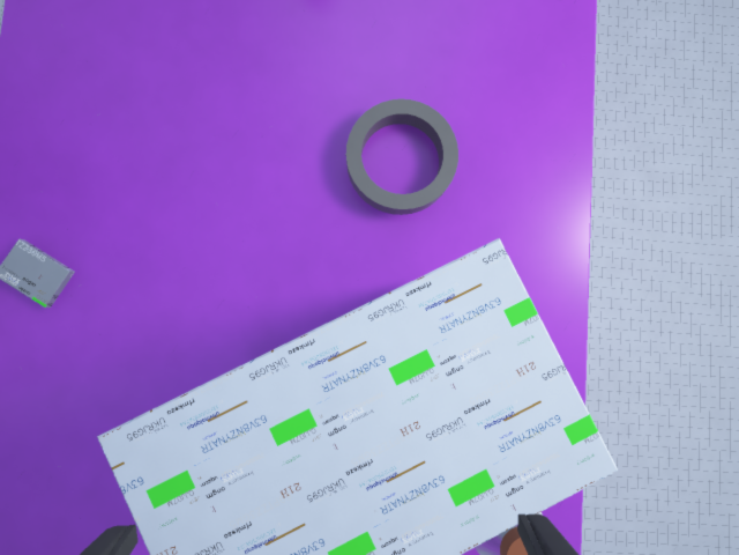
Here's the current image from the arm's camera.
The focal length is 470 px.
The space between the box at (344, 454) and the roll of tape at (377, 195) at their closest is 64 mm.
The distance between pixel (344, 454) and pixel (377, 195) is 281 mm.
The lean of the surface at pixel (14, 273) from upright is 90°.
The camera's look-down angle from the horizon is 85°.
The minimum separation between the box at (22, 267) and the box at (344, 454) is 182 mm.
